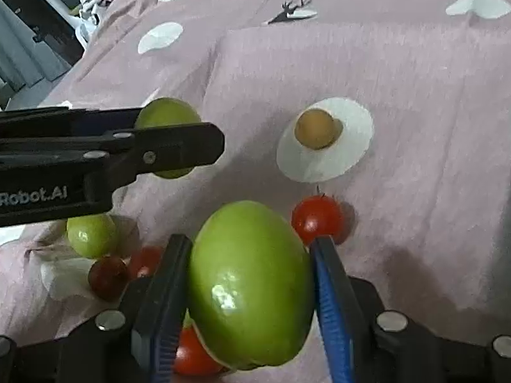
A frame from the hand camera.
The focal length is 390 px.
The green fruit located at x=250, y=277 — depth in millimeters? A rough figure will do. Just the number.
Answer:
95
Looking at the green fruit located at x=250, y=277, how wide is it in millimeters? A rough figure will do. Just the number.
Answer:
33
